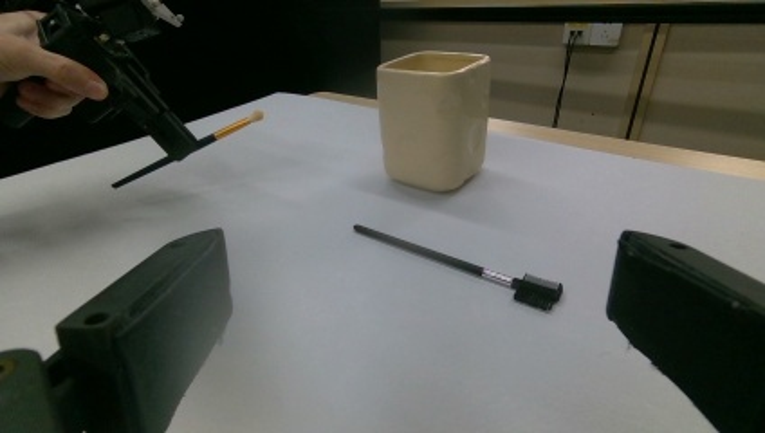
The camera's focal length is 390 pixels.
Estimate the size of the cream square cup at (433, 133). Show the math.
Real span ≈ 13.7 cm
Endpoints: (433, 51), (433, 190)
Span in pixels = 190 − 51 = 139 px
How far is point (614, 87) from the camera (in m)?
1.317
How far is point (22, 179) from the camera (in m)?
0.474
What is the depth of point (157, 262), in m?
0.071
